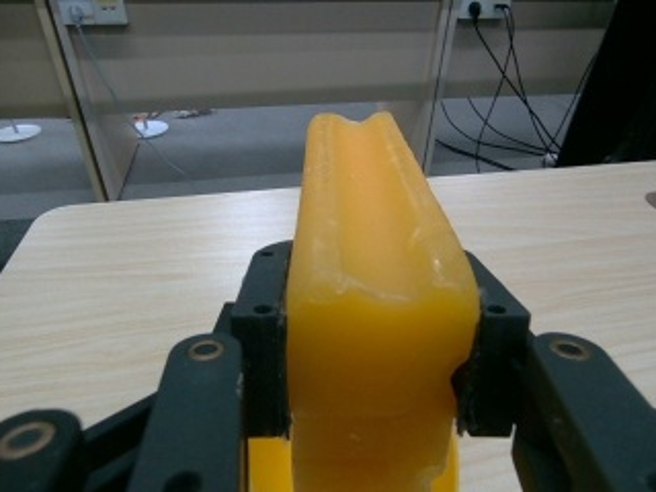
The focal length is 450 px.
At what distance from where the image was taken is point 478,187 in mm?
418

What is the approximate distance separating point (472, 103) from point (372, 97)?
578 millimetres

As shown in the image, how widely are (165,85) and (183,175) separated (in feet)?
1.917

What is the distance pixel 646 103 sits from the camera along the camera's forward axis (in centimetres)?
120.8

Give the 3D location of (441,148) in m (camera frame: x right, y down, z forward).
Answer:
(0.517, -0.444, 2.033)

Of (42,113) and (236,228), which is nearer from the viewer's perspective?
(236,228)

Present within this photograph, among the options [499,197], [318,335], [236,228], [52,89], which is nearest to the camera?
[318,335]

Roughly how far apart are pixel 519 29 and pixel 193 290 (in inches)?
61.14

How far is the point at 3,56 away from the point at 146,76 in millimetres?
392

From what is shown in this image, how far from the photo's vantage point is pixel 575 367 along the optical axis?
65mm

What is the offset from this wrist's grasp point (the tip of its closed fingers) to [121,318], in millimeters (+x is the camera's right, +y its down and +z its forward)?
(-136, 38, 160)

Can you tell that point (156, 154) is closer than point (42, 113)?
No

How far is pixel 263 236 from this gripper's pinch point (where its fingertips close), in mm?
247

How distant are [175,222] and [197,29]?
1217 mm

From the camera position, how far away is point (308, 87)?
1.516 meters

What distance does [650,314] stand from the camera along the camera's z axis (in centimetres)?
28.8

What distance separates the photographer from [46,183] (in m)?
1.850

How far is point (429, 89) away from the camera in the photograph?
1.580m

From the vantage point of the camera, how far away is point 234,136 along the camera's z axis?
2339 mm

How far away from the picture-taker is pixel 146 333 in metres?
0.265

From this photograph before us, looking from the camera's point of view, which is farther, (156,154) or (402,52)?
(156,154)

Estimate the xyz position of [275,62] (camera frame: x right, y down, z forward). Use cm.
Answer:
(-17.2, -60.0, 145.1)

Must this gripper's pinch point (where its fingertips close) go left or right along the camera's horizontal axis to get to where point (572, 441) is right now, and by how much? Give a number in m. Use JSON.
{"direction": "right", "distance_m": 0.021}

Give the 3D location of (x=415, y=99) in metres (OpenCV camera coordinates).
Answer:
(0.312, -0.527, 1.601)

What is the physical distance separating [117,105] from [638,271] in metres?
1.540

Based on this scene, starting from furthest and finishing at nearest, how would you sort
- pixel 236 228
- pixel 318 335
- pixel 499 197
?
pixel 499 197 > pixel 236 228 > pixel 318 335

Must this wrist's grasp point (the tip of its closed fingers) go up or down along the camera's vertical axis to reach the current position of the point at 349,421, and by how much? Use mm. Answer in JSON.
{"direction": "down", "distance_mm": 23}
